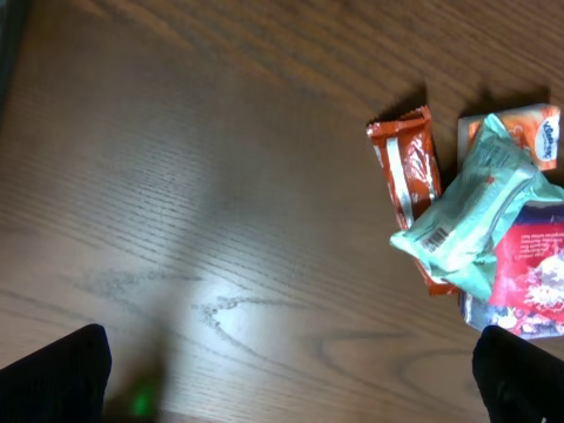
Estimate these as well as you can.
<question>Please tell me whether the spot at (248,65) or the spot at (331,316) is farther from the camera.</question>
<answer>the spot at (331,316)</answer>
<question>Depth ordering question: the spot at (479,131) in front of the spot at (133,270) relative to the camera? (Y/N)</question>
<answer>Y</answer>
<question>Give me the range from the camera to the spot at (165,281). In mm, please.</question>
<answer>350 mm</answer>
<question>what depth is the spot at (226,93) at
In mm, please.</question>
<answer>297 mm</answer>
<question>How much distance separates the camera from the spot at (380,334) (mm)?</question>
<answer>387 mm</answer>
